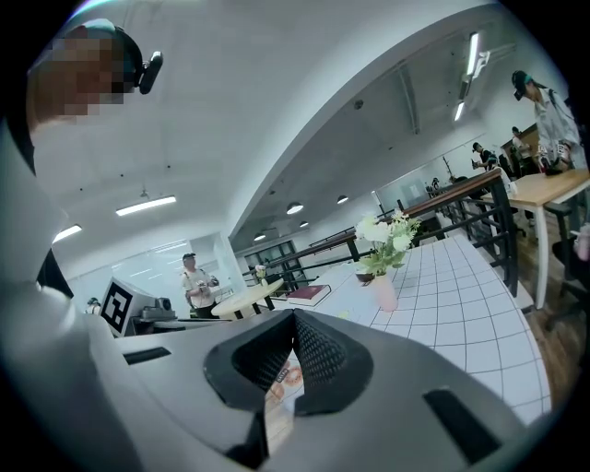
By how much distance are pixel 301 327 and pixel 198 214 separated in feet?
13.70

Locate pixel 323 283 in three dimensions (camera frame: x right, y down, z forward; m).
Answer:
(0.192, 0.312, 0.931)

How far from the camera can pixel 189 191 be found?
9.539 ft

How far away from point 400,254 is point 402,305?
16.9 cm

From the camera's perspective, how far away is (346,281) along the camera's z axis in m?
0.78

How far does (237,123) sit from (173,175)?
1834 millimetres

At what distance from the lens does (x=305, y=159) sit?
134.97 inches

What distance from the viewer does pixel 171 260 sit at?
2818 mm

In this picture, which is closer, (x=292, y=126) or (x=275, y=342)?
(x=275, y=342)

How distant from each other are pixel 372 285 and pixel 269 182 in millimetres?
1888

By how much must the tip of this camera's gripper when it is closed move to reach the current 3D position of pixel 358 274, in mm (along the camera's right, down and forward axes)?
(329, 131, 562)

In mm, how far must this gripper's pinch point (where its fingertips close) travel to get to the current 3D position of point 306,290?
727

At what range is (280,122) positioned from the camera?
4.595 feet

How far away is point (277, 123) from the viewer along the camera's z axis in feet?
4.72

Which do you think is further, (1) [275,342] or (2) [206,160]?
(2) [206,160]

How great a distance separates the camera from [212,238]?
3.58m

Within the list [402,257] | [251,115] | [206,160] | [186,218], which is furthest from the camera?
[186,218]

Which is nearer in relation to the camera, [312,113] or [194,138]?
[312,113]

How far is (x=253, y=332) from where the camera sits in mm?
65

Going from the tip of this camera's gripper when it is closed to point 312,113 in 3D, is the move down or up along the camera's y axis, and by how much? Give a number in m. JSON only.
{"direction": "up", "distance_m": 1.256}

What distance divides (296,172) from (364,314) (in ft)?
13.22

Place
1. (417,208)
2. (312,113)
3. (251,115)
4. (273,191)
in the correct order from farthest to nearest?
(273,191)
(251,115)
(312,113)
(417,208)

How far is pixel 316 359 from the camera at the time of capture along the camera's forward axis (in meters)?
0.07

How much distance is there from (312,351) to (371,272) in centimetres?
37.7

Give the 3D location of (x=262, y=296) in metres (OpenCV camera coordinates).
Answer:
(-0.337, 0.590, 1.338)

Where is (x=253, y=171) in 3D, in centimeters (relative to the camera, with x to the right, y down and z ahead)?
(-68.0, -107.1, 206.5)

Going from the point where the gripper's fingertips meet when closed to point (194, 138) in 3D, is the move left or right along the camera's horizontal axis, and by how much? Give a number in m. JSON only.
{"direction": "left", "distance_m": 1.755}
